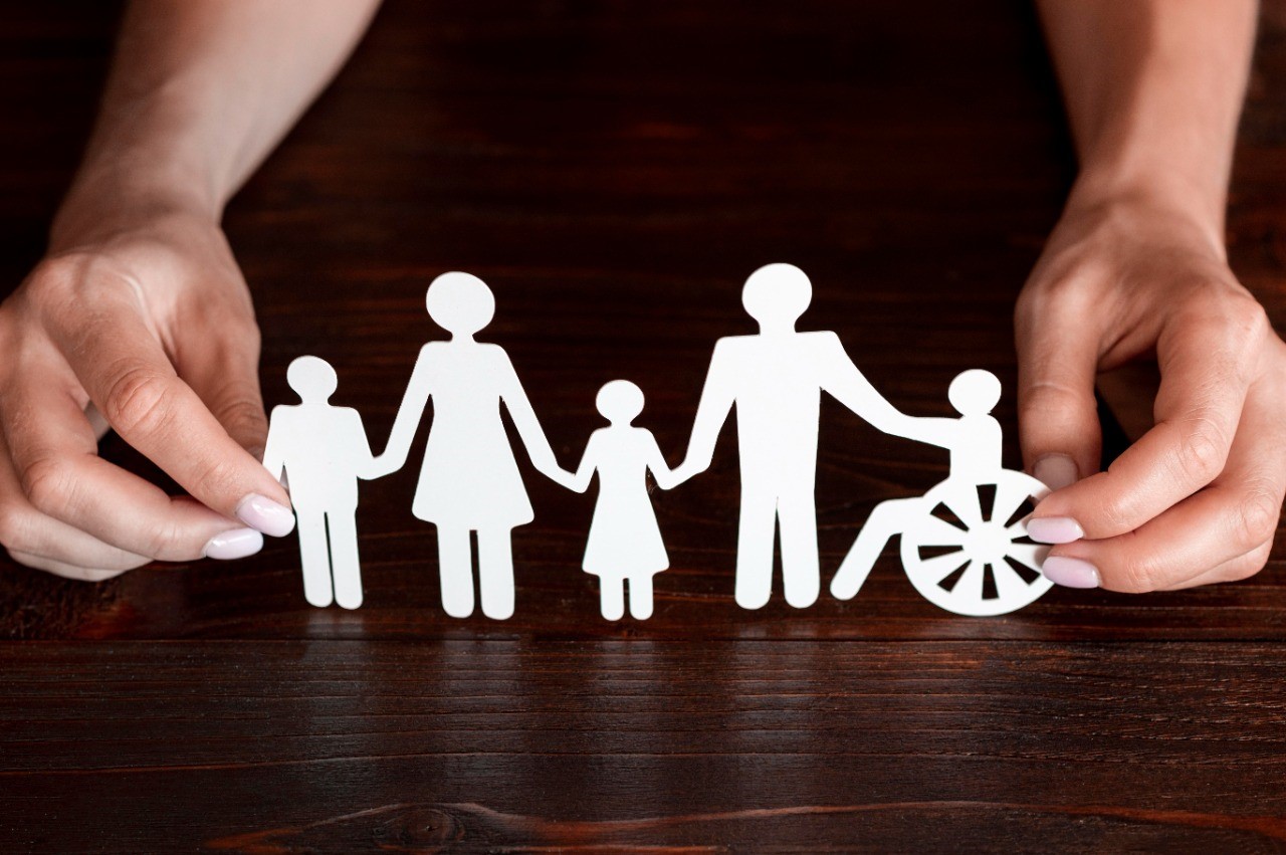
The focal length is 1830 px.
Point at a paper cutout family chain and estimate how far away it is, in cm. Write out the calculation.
Location: (624, 520)
Opposite edges: (270, 450), (1042, 488)
Span in pixels = sqrt((1042 - 270)^2 + (488 - 450)^2) = 773 px
True span ≈ 22.5 cm
Depth = focal length * true span / span in pixels = 1830 * 22.5 / 773 = 53.3 cm
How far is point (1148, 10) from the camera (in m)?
0.686
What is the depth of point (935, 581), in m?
0.550
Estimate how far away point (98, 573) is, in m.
0.557
